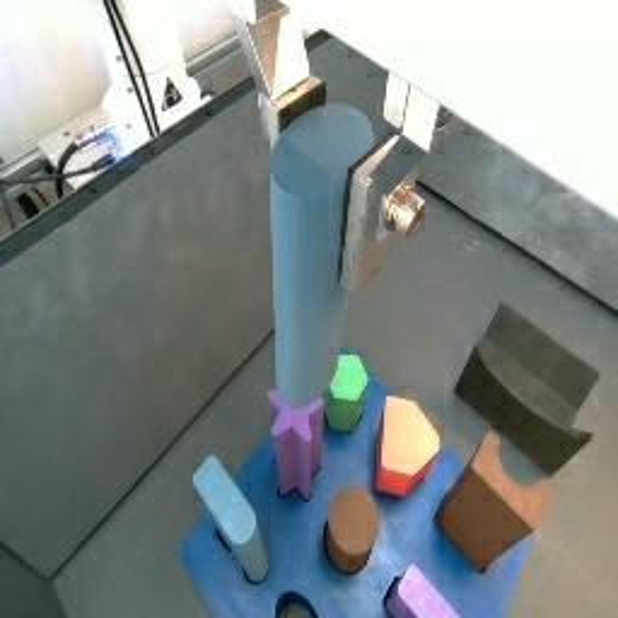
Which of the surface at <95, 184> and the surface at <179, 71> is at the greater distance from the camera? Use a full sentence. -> When the surface at <95, 184> and the surface at <179, 71> are compared by camera distance, the farther is the surface at <179, 71>.
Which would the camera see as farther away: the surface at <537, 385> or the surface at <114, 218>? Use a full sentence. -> Of the pair the surface at <537, 385> and the surface at <114, 218>, the one farther out is the surface at <537, 385>.
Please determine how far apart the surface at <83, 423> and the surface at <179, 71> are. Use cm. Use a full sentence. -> The vector from the surface at <83, 423> to the surface at <179, 71> has a length of 40.9 cm.
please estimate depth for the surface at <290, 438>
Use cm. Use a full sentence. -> The camera sees the surface at <290, 438> at a depth of 29.2 cm.
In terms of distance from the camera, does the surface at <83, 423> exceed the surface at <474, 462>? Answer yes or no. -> yes
